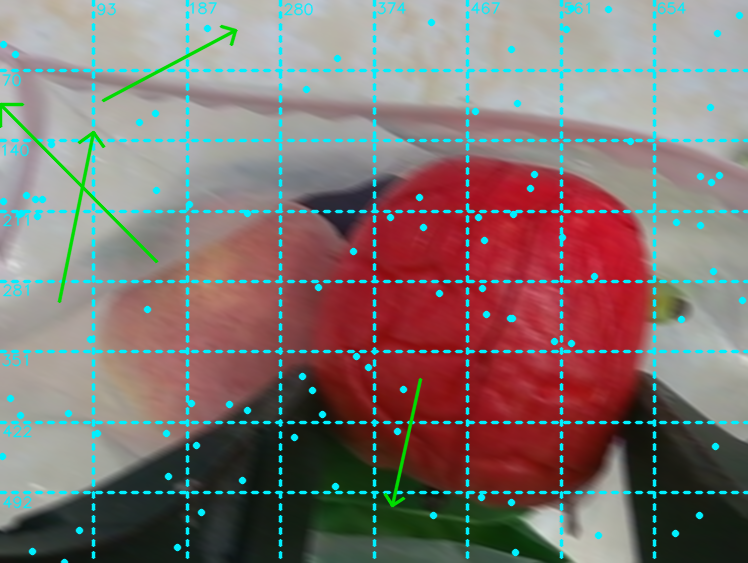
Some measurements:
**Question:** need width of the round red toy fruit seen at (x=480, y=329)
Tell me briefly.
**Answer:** My estimate is 56 mm.

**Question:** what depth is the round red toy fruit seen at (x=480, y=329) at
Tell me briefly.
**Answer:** It's 117 mm away.

